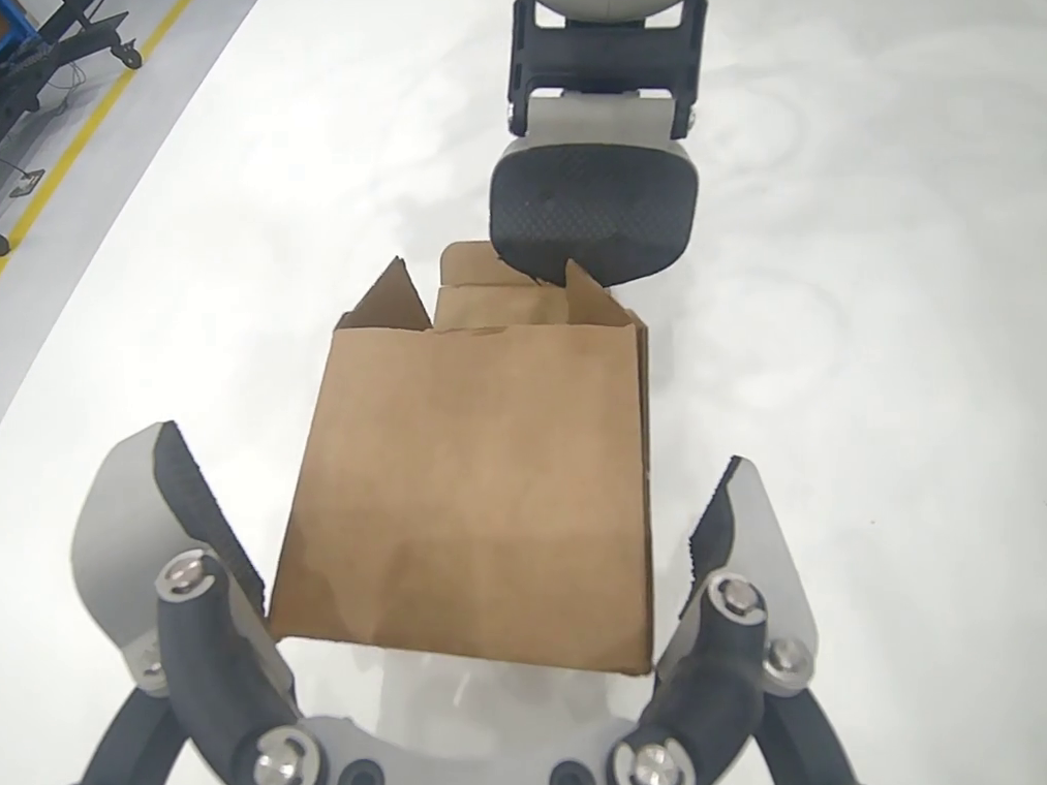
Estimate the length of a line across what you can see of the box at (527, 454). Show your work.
True span ≈ 7.9 cm
Endpoints: (310, 433), (646, 467)
Apparent span = sqrt((646 - 310)^2 + (467 - 433)^2) = 338 px
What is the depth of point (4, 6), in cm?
191.6
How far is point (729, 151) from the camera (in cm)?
24.7
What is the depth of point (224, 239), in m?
0.286
